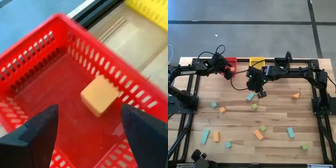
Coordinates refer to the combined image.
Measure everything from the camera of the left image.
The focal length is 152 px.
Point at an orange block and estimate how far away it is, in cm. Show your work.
Pixel: (100, 95)
Endpoints: (88, 84), (109, 105)
Size in the image = sqrt((109 - 88)^2 + (105 - 84)^2) = 30 px
Real size: about 3.0 cm
Depth = focal length * real size / size in the image = 152 * 3.0 / 30 = 15.2 cm
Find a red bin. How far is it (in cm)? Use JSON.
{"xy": [21, 70], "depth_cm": 17.3}
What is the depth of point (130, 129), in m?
0.091
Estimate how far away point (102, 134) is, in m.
0.167
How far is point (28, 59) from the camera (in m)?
0.171
